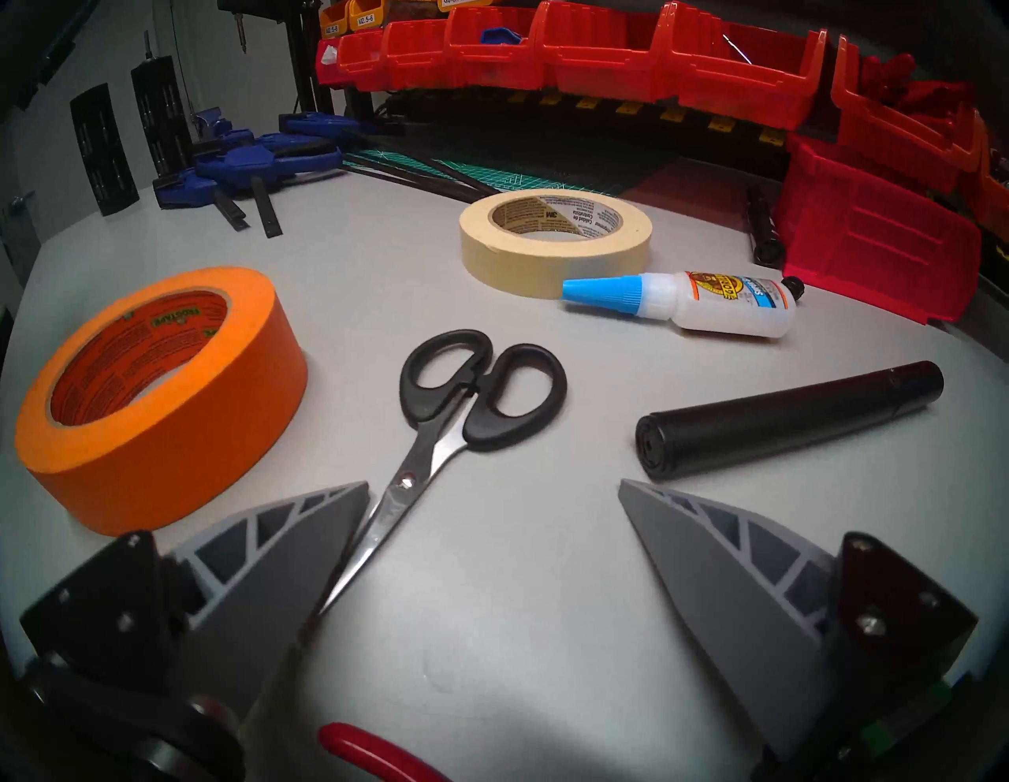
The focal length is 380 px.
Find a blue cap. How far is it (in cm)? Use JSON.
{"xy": [604, 295], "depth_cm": 18.0}
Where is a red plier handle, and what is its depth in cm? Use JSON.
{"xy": [371, 754], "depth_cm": 6.4}
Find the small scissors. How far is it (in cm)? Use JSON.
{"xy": [464, 415], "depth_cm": 14.0}
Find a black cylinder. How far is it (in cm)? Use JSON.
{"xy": [785, 419], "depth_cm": 11.8}
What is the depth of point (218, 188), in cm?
36.4
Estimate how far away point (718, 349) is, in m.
0.169
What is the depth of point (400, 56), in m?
0.351
